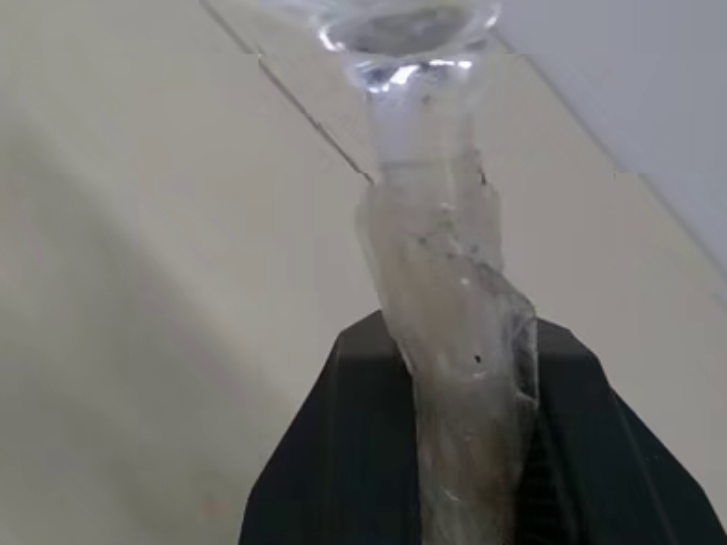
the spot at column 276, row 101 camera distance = 9.7 inches
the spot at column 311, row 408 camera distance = 2.9 inches
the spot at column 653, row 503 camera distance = 2.5 inches
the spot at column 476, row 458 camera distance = 2.9 inches
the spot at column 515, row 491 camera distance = 2.9 inches
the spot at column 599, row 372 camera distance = 2.9 inches
